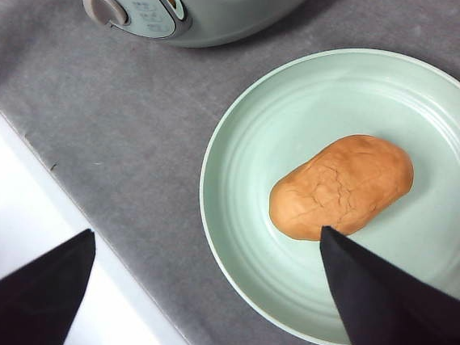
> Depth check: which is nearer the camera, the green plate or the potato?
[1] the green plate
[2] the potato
[2] the potato
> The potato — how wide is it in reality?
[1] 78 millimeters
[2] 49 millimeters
[2] 49 millimeters
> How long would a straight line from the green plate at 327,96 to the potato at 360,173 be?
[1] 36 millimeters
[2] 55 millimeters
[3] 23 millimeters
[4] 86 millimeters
[4] 86 millimeters
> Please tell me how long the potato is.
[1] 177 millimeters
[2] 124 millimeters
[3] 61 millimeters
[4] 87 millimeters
[4] 87 millimeters
